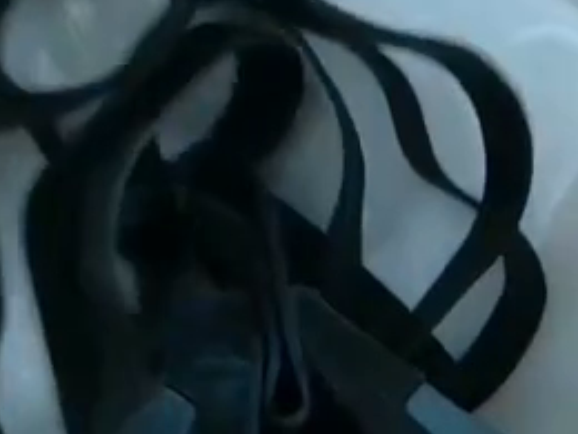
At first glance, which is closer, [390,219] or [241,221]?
[241,221]

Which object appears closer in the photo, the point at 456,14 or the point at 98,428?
the point at 98,428

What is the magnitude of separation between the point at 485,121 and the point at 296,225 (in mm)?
45

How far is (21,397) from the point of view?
0.510 ft

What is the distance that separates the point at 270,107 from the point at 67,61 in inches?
1.66

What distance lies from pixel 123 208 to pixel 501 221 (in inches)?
3.14

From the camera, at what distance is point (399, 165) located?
0.156m

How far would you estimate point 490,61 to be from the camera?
0.513 ft

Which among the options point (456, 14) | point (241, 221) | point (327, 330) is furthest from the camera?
point (456, 14)

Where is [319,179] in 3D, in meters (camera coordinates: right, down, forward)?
(0.006, -0.008, 0.151)

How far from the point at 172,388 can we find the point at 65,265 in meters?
0.071

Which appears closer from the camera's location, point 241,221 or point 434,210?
point 241,221

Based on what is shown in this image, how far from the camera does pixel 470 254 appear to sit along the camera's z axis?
160mm

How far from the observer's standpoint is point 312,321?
92 mm

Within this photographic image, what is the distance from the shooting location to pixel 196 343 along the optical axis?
84 mm

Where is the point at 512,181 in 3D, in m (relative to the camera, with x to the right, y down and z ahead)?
(0.046, -0.008, 0.158)

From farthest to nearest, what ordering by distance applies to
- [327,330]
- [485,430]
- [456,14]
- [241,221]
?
1. [456,14]
2. [241,221]
3. [327,330]
4. [485,430]

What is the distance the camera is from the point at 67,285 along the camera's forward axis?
0.135 meters

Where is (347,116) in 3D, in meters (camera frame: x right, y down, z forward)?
(0.012, -0.021, 0.150)

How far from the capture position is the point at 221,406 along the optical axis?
69mm

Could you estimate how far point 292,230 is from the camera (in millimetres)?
147

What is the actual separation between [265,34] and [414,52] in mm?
32
